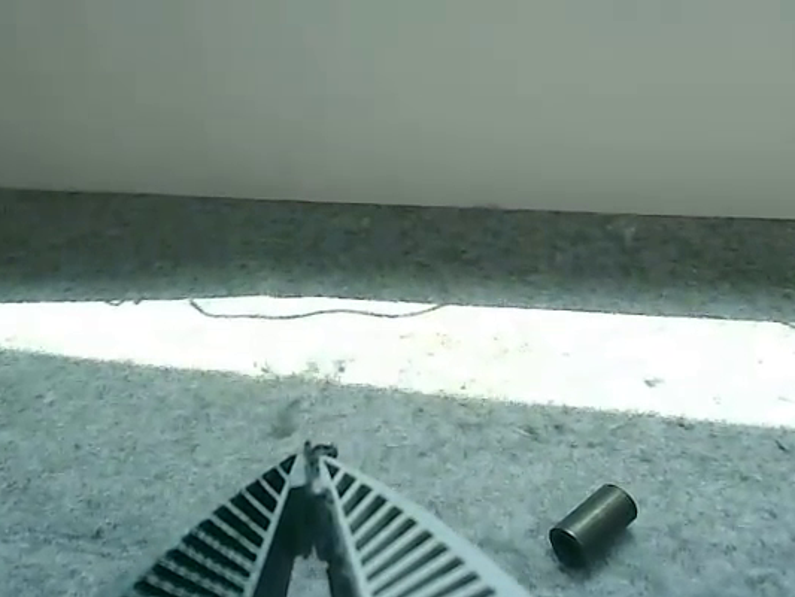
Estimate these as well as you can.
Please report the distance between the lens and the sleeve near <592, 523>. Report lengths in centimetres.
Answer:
The sleeve near <592, 523> is at a depth of 26.4 centimetres.
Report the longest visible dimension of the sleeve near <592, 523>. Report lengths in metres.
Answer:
End to end, the sleeve near <592, 523> spans about 0.038 metres.
